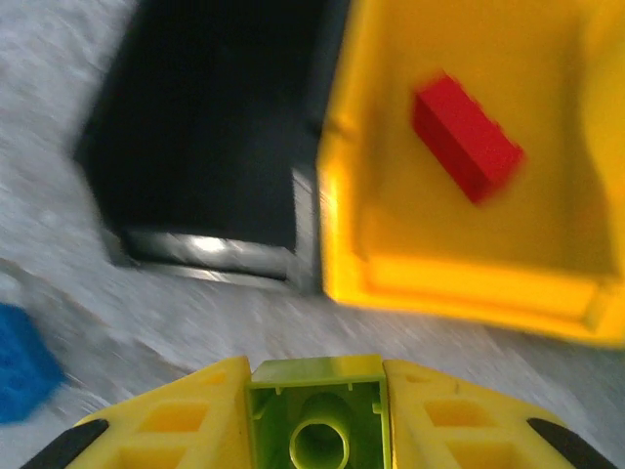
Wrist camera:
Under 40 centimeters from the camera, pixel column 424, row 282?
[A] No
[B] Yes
B

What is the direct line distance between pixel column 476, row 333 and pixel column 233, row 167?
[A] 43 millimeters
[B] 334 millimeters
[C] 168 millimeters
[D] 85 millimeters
C

